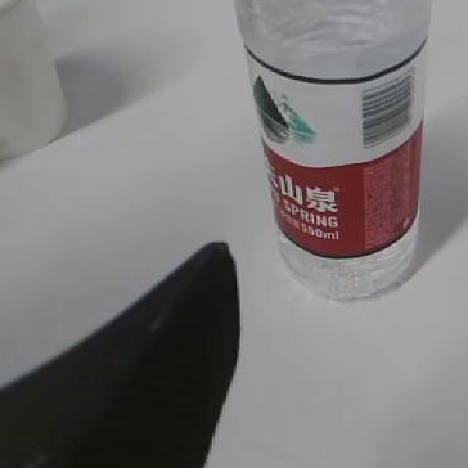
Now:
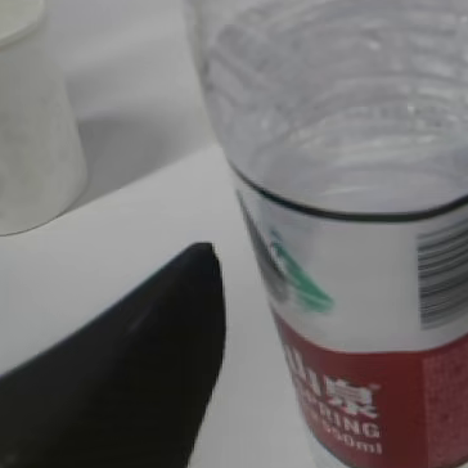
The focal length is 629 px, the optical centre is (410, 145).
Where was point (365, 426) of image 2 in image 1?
[330, 219]
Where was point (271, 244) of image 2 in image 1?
[281, 104]
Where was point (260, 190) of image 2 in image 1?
[277, 71]
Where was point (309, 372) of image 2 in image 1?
[296, 188]
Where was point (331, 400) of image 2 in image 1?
[309, 204]
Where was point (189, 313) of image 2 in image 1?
on the gripper
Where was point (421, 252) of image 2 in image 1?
[364, 101]
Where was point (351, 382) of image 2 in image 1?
[323, 188]
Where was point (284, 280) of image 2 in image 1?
[287, 126]
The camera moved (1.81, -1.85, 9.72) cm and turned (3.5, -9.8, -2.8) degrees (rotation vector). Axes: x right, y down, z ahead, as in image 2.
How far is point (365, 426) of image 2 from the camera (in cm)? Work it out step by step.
Same point in image 1: (330, 219)
Lens distortion: small
Corrected for the turn = (330, 219) rotated by (-3.5, 9.8, 2.8) degrees = (433, 256)
Disparity in y = 256 - 426 = -170 px
Pixels from centre = 256 - 145 = 111 px
Depth = (focal length × move down - pixels from centre × move ahead) / disparity = (629 × (-1.85) - 111 × 9.72) / (-170) = (-1163.65 - 1078.92) / (-170) = -2242.57 / (-170) = 13.2 cm
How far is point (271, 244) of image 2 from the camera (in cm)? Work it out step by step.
Same point in image 1: (281, 104)
Lens distortion: small
Corrected for the turn = (281, 104) rotated by (-3.5, 9.8, 2.8) degrees = (392, 139)
Disparity in x = 392 - 271 = 121 px
Pixels from centre = 392 - 410 = -18 px
Depth = (focal length × move right - pixels from centre × move ahead) / disparity = (629 × 1.81 - (-18) × 9.72) / 121 = (1138.49 - (-174.96)) / 121 = 1313.45 / 121 = 10.9 cm
